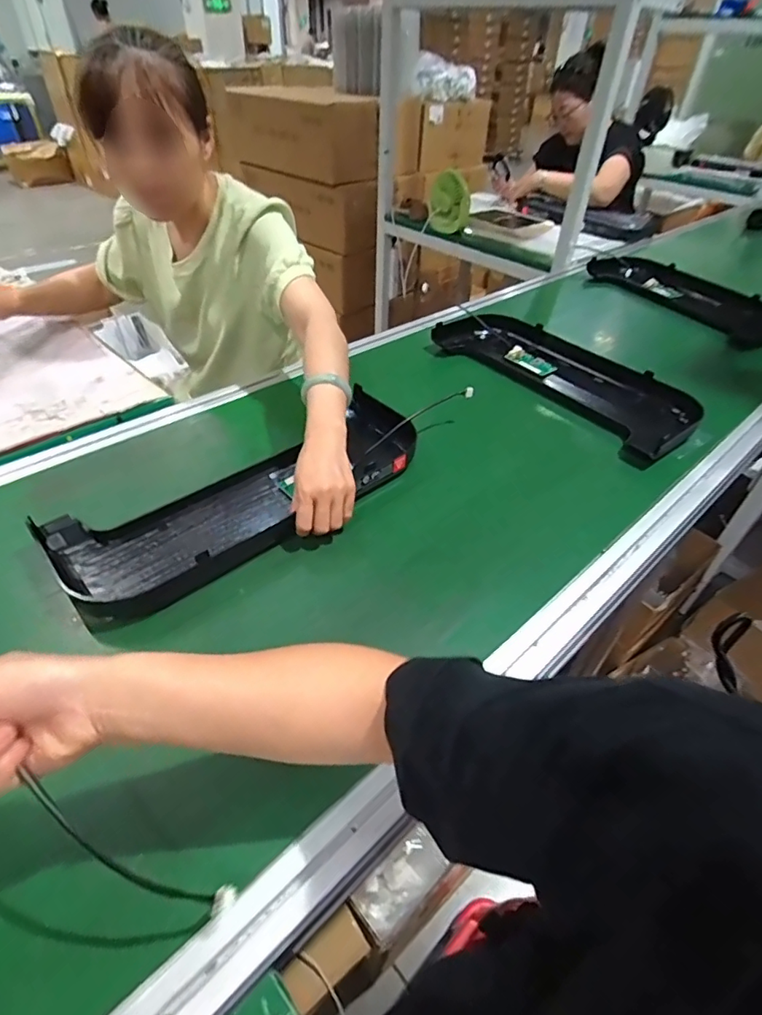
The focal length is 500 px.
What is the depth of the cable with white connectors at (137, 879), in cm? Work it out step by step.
Opposite edges: (19, 779), (235, 901)
Actual span ≈ 16.0 cm
Apparent span = √((235 − 19)² + (901 − 779)²) = 248 px
Depth = focal length × actual span / apparent span = 500 × 16.0 / 248 = 32.3 cm
